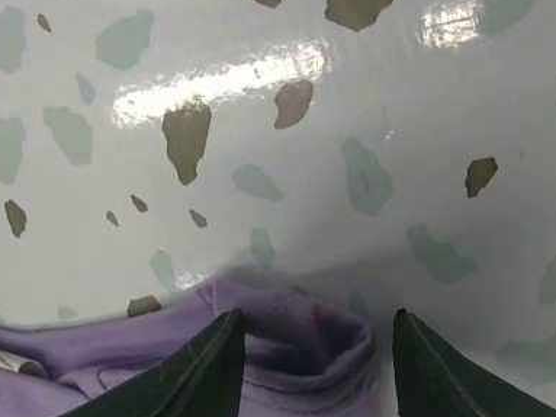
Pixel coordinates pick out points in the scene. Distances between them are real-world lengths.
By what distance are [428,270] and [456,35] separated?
0.056m

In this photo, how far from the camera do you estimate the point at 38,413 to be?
7.69 inches

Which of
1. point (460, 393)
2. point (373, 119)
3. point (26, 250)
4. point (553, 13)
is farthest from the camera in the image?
point (26, 250)

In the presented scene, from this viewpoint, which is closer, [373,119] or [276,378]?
[373,119]

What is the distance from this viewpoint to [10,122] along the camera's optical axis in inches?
7.12

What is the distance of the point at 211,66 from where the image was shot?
149 mm

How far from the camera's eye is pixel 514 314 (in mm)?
136

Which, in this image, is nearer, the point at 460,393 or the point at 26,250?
the point at 460,393

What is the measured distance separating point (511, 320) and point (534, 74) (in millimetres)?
59

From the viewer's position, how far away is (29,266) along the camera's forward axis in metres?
0.198

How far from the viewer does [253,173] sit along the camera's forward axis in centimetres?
15.4

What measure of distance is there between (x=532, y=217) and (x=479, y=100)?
0.096ft

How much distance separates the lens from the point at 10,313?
20.9 centimetres

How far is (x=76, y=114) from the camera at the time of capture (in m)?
0.170

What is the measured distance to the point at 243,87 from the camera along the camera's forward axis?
0.147 meters

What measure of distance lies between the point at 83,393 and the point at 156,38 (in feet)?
0.381

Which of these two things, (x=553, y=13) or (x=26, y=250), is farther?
(x=26, y=250)

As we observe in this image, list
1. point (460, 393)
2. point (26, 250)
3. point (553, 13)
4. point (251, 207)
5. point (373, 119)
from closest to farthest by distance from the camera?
point (460, 393) < point (553, 13) < point (373, 119) < point (251, 207) < point (26, 250)

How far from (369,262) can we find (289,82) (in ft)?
0.163

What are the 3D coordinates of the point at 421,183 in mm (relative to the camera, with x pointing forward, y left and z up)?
(136, -35, 6)

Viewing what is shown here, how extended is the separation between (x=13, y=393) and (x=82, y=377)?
1.09 inches

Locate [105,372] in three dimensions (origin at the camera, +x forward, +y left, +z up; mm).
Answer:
(185, 56, -53)

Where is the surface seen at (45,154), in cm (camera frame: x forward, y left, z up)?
(17.9, 7.0, 1.6)
